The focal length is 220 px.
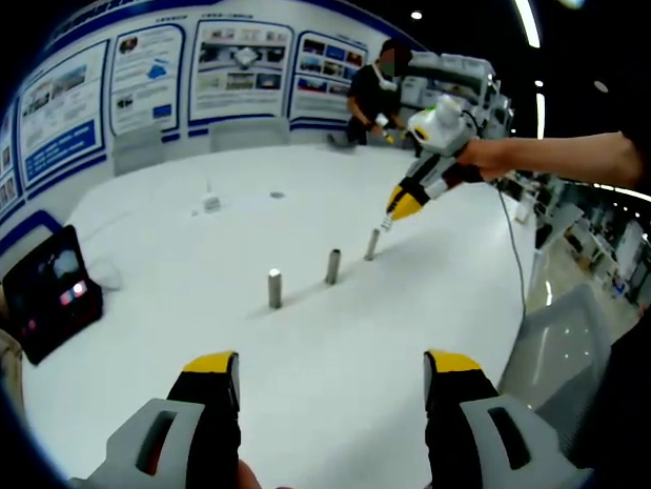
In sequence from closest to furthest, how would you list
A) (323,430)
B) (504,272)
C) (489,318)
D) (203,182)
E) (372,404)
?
(323,430) < (372,404) < (489,318) < (504,272) < (203,182)

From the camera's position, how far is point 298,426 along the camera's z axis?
0.519 feet

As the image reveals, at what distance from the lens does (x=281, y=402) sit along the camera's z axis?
6.96 inches

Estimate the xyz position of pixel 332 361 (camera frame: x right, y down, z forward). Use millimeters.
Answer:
(8, 129, 224)

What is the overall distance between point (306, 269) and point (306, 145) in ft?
3.208

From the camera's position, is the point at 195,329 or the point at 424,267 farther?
the point at 424,267

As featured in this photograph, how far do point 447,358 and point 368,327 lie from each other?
0.610 feet

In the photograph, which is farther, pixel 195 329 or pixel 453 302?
pixel 453 302

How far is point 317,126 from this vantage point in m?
2.305

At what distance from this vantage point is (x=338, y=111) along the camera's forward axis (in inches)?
91.83

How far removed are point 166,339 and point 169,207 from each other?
366 mm

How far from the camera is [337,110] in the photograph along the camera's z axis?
2.309 metres

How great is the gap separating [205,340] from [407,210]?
319mm

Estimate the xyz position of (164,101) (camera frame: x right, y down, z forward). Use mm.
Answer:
(-1352, -1215, 1215)

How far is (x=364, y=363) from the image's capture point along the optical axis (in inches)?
8.87

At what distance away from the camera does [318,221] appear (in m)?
0.465

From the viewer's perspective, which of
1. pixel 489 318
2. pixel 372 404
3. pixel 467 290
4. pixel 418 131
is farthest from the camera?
pixel 467 290

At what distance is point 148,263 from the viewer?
29.1 centimetres

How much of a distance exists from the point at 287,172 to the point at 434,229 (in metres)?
0.480

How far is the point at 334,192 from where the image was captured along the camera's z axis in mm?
604

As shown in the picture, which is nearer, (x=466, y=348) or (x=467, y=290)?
(x=466, y=348)

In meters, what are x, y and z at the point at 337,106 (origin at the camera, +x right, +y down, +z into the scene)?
(0.132, -1.623, 2.271)

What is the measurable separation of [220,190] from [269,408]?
1.726ft
